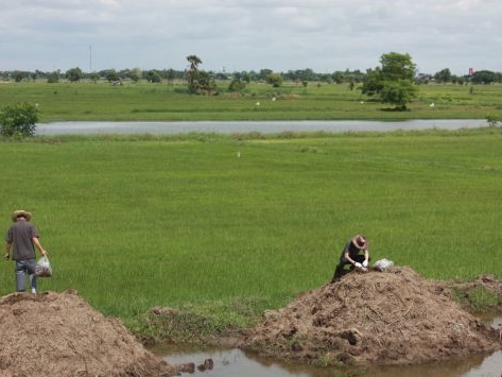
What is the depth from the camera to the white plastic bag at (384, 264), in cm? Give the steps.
Opposite edges: (373, 269), (392, 260)
Physical span across the line of sight ≈ 36.0 cm
Apparent span = √((392 − 373)² + (269 − 260)²) = 21 px
Focal length ≈ 900 px
Distance = focal length × physical span ÷ apparent span = 900 × 36.0 ÷ 21 = 1542.9 cm
